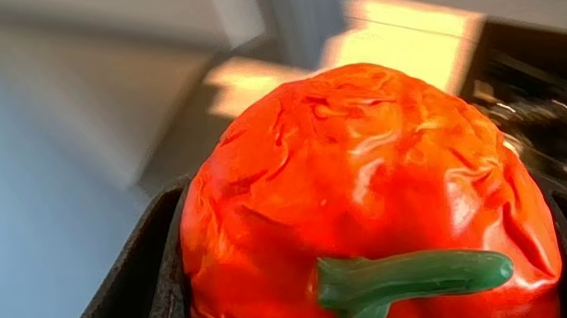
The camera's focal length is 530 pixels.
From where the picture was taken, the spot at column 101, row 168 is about 103.4 cm away.
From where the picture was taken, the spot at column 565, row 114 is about 116.2 cm away.
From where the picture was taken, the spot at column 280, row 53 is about 38.6 cm away.
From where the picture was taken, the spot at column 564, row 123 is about 114.8 cm away.
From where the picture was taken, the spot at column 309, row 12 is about 36.6 cm away.
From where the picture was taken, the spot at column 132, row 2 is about 39.9 cm away.
